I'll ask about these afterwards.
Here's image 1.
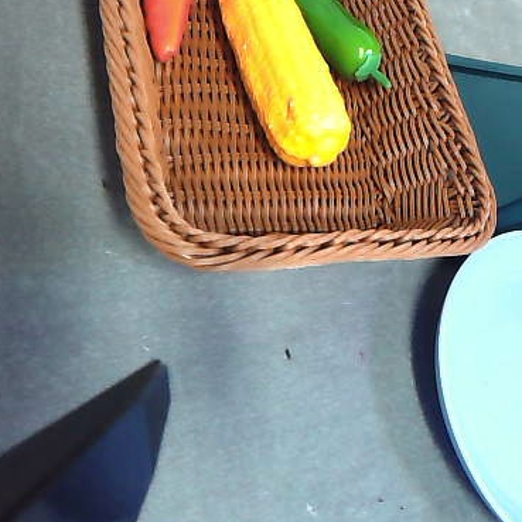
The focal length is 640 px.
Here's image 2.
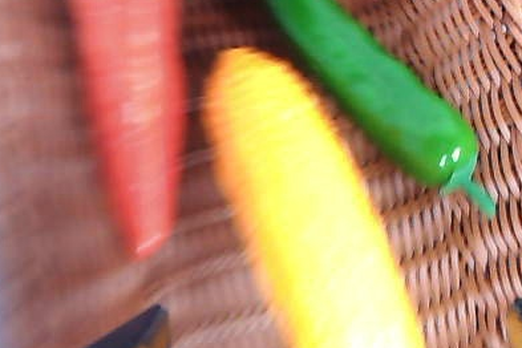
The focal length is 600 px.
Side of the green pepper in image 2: right.
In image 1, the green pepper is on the right.
